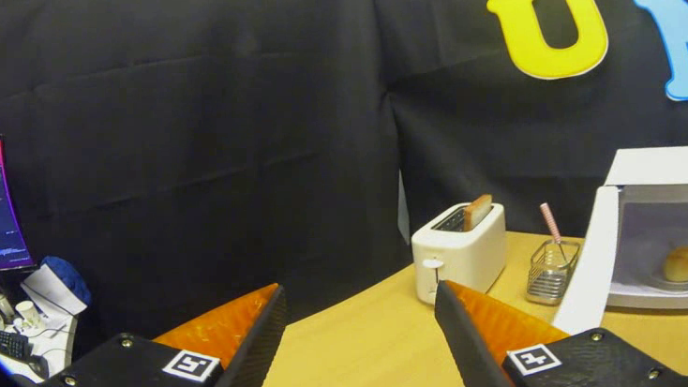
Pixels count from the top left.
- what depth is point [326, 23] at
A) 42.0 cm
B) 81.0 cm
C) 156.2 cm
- B
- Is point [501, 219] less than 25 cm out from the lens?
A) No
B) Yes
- A
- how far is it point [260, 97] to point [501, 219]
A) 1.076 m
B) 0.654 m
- B
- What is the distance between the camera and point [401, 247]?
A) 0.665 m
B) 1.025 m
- B
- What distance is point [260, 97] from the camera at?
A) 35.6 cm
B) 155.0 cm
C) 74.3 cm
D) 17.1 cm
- C
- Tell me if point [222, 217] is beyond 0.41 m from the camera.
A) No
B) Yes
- B
